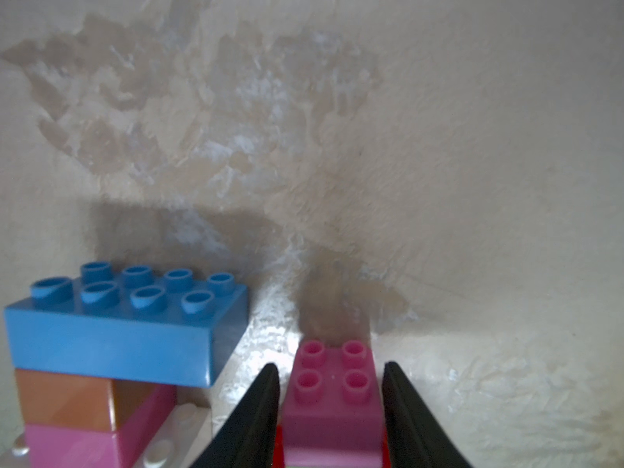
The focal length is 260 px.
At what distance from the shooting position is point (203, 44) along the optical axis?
0.317 feet

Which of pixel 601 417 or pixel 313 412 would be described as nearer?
pixel 313 412

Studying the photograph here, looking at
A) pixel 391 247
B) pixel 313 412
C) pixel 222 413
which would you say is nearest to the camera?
pixel 313 412

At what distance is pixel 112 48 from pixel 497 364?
0.623 feet

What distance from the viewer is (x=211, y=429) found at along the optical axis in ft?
0.413

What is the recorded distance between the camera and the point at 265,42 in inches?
3.71

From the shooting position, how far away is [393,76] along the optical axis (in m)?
0.092

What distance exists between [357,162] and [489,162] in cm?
4.9

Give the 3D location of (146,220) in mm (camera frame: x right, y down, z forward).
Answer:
(-66, -5, 111)

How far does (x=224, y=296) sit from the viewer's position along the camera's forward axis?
0.326ft

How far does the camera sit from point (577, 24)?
3.24 inches

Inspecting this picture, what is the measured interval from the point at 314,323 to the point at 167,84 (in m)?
0.103

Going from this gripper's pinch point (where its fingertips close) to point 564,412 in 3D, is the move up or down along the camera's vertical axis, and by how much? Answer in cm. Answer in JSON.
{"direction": "down", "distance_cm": 2.3}

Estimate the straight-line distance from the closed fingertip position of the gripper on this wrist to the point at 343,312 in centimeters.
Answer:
2.5

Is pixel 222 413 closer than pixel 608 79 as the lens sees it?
No

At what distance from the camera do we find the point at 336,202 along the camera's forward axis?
102mm

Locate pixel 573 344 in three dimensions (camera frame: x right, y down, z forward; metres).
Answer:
(0.110, 0.043, 0.102)

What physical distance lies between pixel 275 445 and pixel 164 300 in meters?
0.059

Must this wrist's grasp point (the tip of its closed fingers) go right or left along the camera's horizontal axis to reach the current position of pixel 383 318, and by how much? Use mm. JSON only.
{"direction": "right", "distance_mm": 23}

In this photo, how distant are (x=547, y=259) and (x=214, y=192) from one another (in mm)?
133

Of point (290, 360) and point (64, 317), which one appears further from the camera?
point (290, 360)

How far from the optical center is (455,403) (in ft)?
0.370

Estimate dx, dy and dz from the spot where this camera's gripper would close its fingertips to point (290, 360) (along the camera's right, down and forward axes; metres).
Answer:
(-0.016, 0.001, 0.021)

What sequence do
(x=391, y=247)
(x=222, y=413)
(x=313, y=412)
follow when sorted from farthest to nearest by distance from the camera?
(x=222, y=413) → (x=391, y=247) → (x=313, y=412)

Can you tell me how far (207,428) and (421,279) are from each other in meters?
0.113

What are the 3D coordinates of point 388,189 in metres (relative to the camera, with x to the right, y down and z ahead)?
(0.030, -0.016, 0.099)

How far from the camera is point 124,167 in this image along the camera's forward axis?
0.108m
